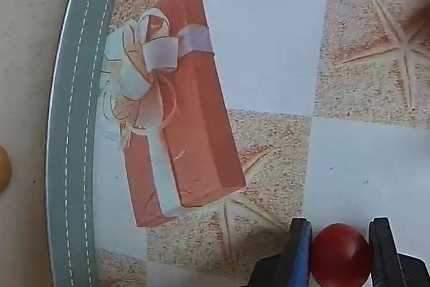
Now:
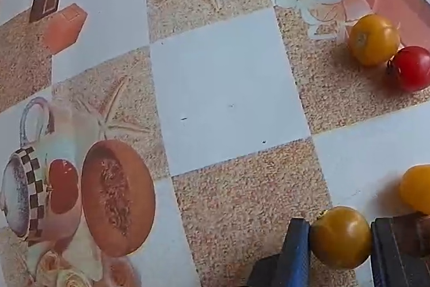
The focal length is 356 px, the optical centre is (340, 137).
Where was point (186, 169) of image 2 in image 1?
out of view
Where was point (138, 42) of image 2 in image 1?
out of view
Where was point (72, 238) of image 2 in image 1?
out of view
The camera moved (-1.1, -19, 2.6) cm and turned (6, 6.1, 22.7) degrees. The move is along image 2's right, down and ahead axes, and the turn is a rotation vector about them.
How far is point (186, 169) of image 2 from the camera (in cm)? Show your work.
Same point in image 1: out of view, so can't triangulate
Depth by eye ≈ 14.1 cm
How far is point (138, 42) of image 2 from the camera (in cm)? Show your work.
Same point in image 1: out of view, so can't triangulate
Depth by eye ≈ 15.1 cm
